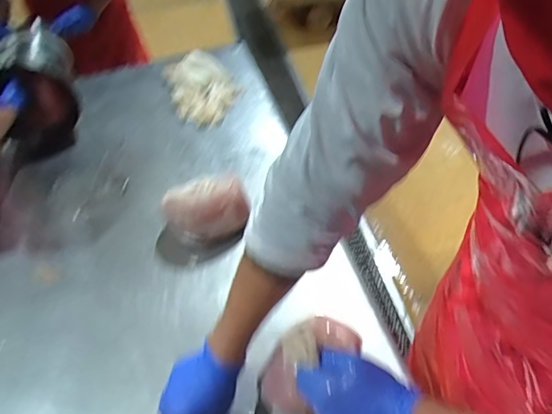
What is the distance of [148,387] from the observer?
0.65 metres

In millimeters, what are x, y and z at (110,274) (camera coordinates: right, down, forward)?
(-304, 124, 783)

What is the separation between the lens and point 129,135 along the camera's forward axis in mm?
1034

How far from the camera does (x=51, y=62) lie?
3.677ft

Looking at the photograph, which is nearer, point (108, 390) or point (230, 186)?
point (108, 390)

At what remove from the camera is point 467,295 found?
49.5 centimetres

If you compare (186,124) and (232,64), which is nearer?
(186,124)

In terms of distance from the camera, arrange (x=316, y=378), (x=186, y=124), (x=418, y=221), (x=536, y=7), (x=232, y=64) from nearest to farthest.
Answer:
(x=536, y=7), (x=316, y=378), (x=186, y=124), (x=232, y=64), (x=418, y=221)

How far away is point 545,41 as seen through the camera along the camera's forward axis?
0.19 m

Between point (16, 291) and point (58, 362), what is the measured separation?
17.1cm

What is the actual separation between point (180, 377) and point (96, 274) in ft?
1.03

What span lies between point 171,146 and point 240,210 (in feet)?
1.08

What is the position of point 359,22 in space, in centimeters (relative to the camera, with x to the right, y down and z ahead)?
(6.4, -14.1, 32.6)

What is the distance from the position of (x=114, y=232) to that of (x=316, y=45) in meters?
2.31

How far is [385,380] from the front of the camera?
1.471ft

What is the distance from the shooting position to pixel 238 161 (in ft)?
3.09

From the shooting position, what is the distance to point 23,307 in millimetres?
747

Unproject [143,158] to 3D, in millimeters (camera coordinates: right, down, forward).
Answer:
(-309, -114, 999)

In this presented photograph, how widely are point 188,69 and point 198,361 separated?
0.83 meters

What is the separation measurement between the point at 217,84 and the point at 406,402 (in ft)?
3.09

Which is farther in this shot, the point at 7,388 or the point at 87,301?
the point at 87,301

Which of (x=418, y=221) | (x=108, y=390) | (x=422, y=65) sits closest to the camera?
(x=422, y=65)

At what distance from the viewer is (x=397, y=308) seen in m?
1.51
